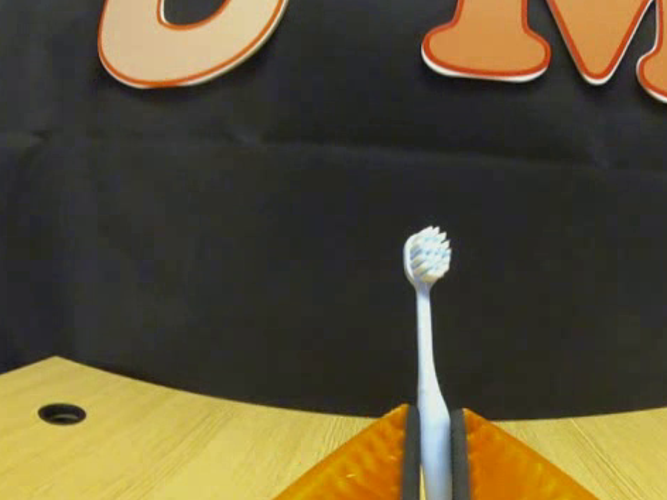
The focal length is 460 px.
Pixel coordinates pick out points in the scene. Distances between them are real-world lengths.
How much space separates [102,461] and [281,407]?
0.760 feet

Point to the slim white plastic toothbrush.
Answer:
(427, 360)

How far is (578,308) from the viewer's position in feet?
1.374

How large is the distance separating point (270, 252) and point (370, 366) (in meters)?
0.174

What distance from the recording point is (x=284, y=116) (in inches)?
17.29

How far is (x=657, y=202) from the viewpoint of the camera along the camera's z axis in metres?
0.383

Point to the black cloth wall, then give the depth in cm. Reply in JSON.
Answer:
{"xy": [266, 260], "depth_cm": 47.2}

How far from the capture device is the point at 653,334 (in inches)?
16.05

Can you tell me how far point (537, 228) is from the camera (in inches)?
16.19

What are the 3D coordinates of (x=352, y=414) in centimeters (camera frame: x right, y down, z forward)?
(1.4, 21.6, 49.3)

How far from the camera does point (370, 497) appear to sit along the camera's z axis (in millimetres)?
88

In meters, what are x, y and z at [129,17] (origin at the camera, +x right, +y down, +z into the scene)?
(-0.278, -0.314, 0.460)

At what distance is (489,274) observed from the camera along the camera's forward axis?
1.409ft

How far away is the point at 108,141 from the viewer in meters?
0.489

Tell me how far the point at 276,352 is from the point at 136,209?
243 mm

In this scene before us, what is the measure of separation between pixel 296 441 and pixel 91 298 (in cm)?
32.6
